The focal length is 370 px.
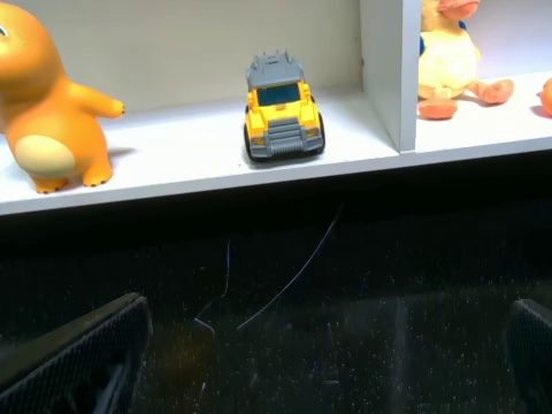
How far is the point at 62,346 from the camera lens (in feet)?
0.263

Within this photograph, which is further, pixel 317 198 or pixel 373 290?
pixel 317 198

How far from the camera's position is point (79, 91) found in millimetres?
301

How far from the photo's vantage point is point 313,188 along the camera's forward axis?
454mm

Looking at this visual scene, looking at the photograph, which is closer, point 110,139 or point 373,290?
point 373,290

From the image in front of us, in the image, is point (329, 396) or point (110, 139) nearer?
point (329, 396)

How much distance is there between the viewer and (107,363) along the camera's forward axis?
0.091 meters

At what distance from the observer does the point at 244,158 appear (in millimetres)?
316

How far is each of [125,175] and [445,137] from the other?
0.870ft

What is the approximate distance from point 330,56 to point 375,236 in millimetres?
216

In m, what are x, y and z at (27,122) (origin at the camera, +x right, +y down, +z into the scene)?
(-0.182, -0.062, 0.287)

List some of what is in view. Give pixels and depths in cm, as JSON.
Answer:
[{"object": "truck", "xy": [281, 120], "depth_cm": 27.9}, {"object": "shelf", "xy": [176, 155], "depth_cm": 34.3}]

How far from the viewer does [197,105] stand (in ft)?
1.522

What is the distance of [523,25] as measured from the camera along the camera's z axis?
14.22 inches

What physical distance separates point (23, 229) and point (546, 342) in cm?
54.4

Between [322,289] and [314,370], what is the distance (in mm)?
76

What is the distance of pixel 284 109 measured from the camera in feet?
0.939

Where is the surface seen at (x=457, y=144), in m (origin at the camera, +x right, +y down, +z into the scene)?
(0.137, -0.047, 0.271)
